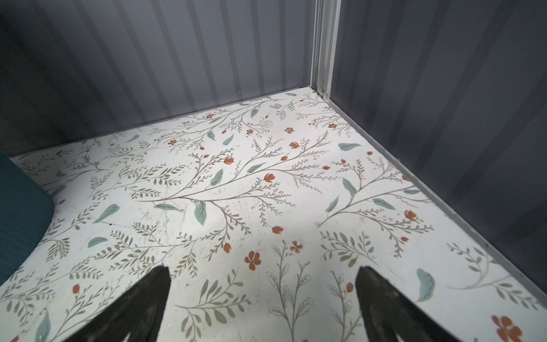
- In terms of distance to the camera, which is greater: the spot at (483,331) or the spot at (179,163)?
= spot at (179,163)
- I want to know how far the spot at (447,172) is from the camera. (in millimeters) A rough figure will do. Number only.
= 246
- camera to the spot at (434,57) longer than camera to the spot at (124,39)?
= No
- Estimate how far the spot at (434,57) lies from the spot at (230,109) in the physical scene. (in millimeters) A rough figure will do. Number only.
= 329
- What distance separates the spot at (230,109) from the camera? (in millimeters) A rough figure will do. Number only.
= 410
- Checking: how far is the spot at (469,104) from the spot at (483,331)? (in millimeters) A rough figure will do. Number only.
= 197
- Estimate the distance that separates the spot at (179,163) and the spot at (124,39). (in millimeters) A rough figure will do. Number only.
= 242
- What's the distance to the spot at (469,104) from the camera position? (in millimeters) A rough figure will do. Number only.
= 206
